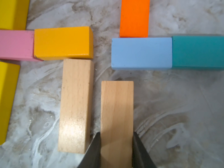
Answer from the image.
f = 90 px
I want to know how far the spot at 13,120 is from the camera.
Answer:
0.121 meters.
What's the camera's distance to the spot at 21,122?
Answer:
0.120 meters.
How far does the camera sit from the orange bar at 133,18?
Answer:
0.094 meters.
